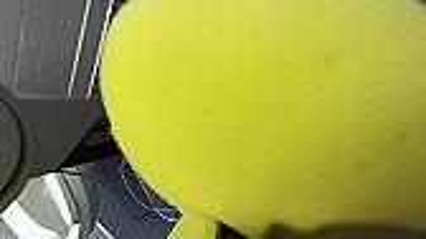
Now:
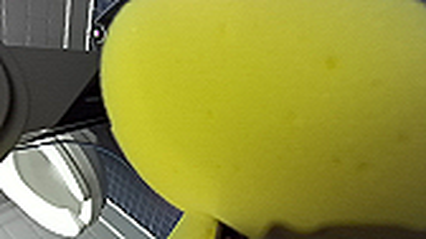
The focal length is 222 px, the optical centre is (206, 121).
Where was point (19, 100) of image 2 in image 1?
[27, 152]
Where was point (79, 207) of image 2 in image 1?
[67, 230]
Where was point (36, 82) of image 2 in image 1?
[45, 132]
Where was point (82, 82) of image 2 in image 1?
[85, 129]
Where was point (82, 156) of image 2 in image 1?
[76, 180]
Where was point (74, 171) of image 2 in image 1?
[67, 195]
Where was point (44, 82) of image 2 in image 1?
[51, 131]
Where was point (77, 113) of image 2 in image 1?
[77, 156]
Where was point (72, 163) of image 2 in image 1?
[65, 187]
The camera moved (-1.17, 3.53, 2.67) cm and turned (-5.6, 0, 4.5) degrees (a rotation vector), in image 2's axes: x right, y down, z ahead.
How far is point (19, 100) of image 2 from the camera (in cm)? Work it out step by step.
In image 1: (27, 152)
Lens distortion: small
Corrected for the turn = (27, 152) rotated by (5.6, 0, -4.5) degrees = (31, 144)
Parallax in y = 144 - 100 = 44 px
Pixels from centre = 144 - 121 = 23 px
Depth = (focal length × move down - pixels from centre × move ahead) / parallax = (222 × 3.53 - 23 × 2.67) / 44 = (783.66 - 61.41) / 44 = 722.25 / 44 = 16.4 cm
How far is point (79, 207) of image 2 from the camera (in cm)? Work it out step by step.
In image 1: (67, 230)
Lens distortion: small
Corrected for the turn = (67, 230) rotated by (5.6, 0, -4.5) degrees = (81, 214)
Parallax in y = 214 - 207 = 7 px, too small to triangulate
Estimated depth ≈ 63.1 cm
